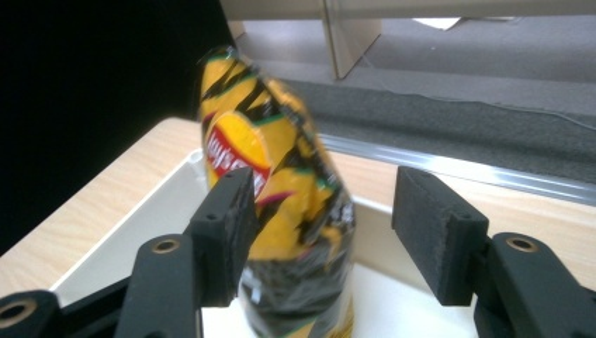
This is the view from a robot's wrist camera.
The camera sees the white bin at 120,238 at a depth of 274 mm.
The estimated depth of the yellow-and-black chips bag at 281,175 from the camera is 135 mm.
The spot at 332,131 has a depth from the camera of 1442 mm.
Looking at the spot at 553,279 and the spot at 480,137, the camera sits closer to the spot at 553,279.
